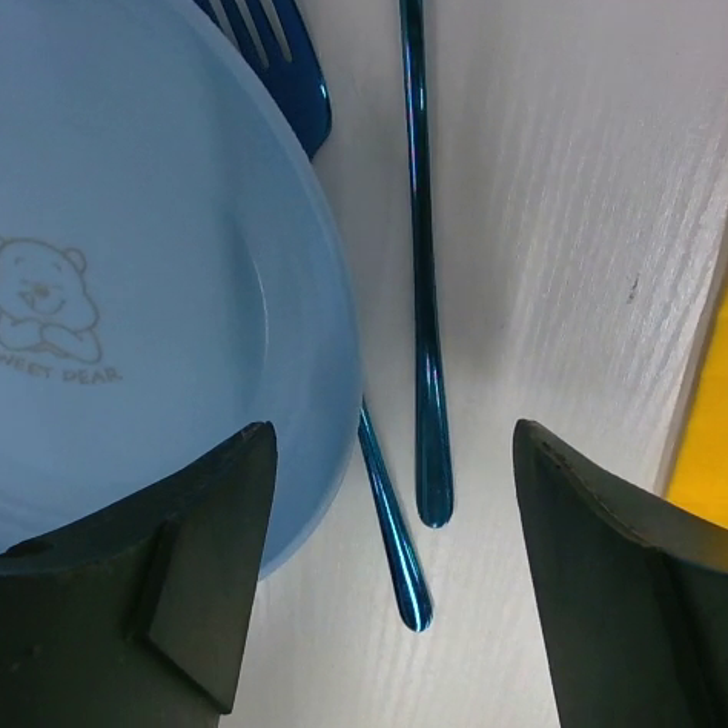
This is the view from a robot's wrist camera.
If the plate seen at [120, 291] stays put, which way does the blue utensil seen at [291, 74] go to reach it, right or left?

left

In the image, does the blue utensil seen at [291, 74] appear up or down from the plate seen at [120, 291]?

up

